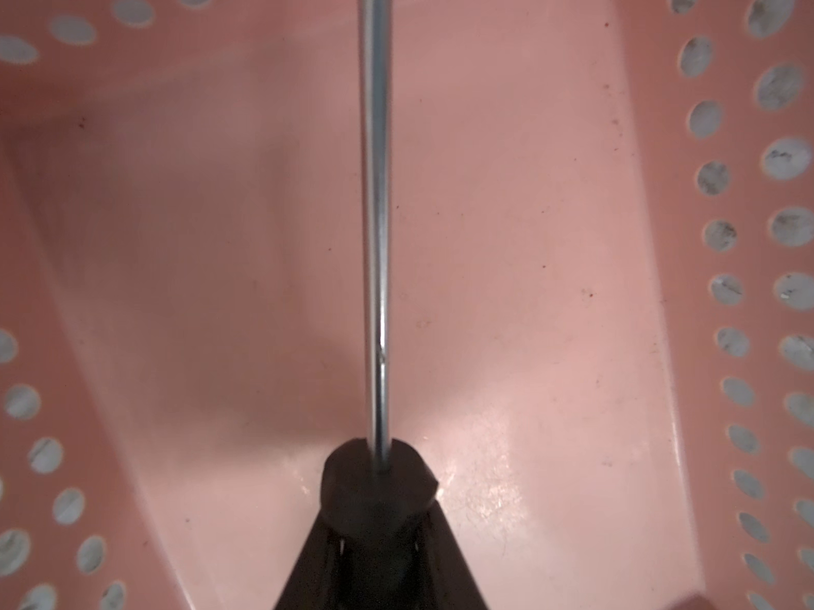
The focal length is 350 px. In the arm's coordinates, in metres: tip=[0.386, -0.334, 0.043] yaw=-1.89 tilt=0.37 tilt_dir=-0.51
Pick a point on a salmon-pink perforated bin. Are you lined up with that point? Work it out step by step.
Salmon-pink perforated bin: at (634, 153)
Spot straight below the gripper: (369, 469)
Gap right in the image ≈ 0.082 m
Gap up in the image ≈ 0.097 m
Image right, in the arm's axes = (cos(yaw), sin(yaw)) = (cos(-1.89), sin(-1.89)) = (-0.314, -0.949)
Image up, in the arm's axes = (-sin(yaw), cos(yaw)) = (0.949, -0.314)
Move = gap right · image right + gap up · image up = 0.082 · (-0.314, -0.949) + 0.097 · (0.949, -0.314) = (0.066, -0.108) m
New position = tip + move = (0.386, -0.334) + (0.066, -0.108) = (0.452, -0.442) m
Length of the move = √(0.066² + (-0.108)²) = 0.127 m
Lined up (within 0.02 m)? 0.127 ≥ 0.02, so no
